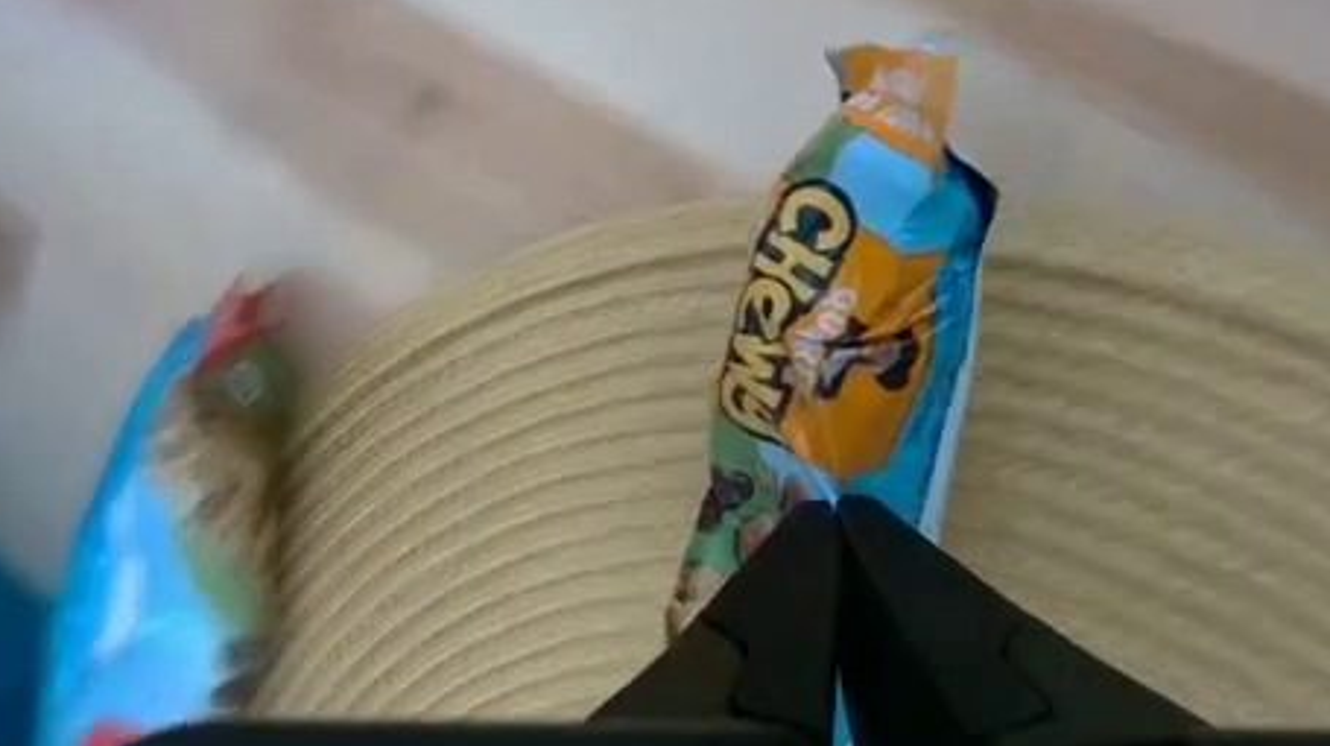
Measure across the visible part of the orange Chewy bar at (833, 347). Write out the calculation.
Physical span ≈ 2.9 cm
Edge pixels: (731, 325), (968, 377)
Apparent span = √((968 − 731)² + (377 − 325)²) = 243 px
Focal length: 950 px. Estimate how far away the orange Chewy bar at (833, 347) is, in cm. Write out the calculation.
Distance from the camera = focal length × physical span / apparent span = 950 × 2.9 / 243 = 11.3 cm
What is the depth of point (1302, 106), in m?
0.12
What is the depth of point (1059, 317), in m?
0.13
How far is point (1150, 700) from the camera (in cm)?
6.2
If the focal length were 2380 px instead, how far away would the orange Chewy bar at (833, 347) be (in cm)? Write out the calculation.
Distance from the camera = focal length × physical span / apparent span = 2380 × 2.9 / 243 = 28.4 cm
